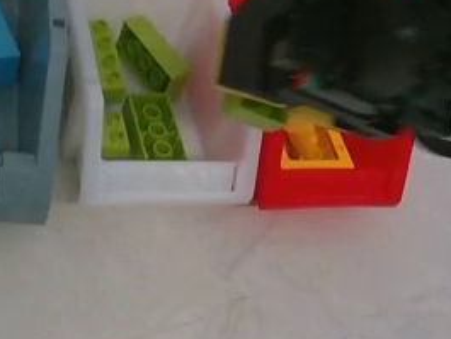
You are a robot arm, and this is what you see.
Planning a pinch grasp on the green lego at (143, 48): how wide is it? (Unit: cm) The green lego at (143, 48) measures 3.3 cm across.
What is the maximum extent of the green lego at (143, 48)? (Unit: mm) Tip to tip, the green lego at (143, 48) measures about 69 mm.
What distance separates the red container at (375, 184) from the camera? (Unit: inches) The red container at (375, 184) lies at roughly 19.3 in from the camera.
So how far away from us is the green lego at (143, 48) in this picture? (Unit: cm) In camera coordinates, the green lego at (143, 48) has a depth of 50.8 cm.
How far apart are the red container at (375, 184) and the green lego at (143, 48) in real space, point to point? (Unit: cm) Measured point to point, the red container at (375, 184) and the green lego at (143, 48) are 20.0 cm apart.
